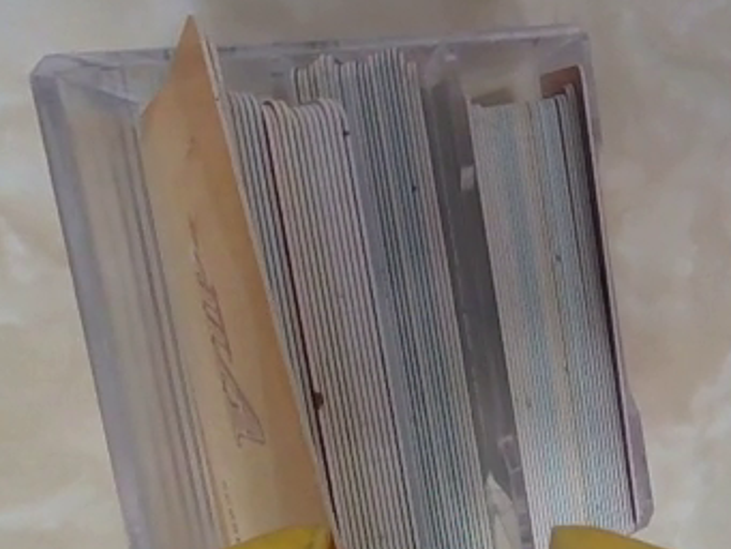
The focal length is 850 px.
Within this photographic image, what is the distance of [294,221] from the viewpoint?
0.346 ft

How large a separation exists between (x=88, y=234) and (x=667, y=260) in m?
0.148

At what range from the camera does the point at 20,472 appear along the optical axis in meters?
0.174

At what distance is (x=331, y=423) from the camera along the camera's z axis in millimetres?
105

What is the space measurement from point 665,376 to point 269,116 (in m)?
0.162

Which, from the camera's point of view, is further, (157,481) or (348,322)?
(157,481)

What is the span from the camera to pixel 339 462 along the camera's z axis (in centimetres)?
10.6

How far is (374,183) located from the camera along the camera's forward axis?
11.3cm

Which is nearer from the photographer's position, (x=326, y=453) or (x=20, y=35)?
(x=326, y=453)

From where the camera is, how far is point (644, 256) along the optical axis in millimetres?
223

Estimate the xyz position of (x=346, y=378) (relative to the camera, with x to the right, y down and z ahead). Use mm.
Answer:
(-2, 13, 107)

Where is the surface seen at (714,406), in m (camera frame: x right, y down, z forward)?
(0.100, 0.038, 0.234)

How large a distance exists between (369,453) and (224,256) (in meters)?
0.031

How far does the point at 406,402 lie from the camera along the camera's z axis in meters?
0.113

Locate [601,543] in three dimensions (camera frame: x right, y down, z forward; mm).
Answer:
(24, 27, 83)

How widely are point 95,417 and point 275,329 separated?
92 millimetres

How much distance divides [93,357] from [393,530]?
9.1cm

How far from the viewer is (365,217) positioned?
4.38 inches

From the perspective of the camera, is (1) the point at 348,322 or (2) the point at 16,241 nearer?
(1) the point at 348,322

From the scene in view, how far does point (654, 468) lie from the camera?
228mm
